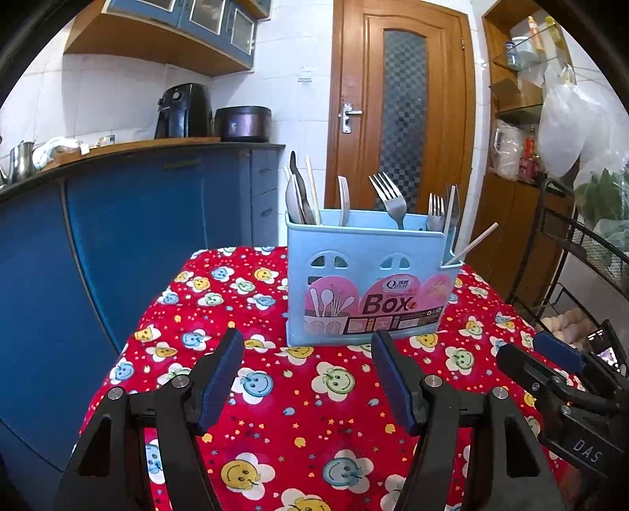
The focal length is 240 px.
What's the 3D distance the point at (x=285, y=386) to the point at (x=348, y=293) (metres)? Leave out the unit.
0.10
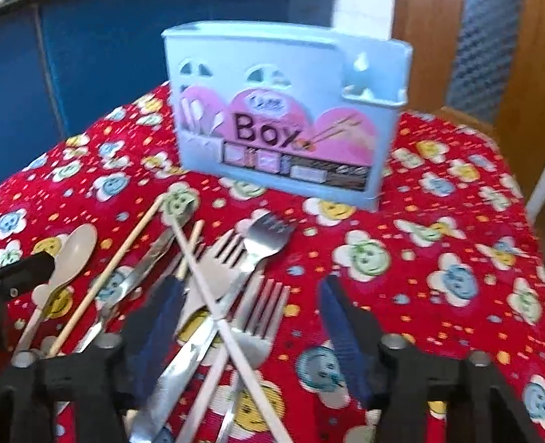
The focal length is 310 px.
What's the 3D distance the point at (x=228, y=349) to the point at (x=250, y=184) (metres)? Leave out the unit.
0.15
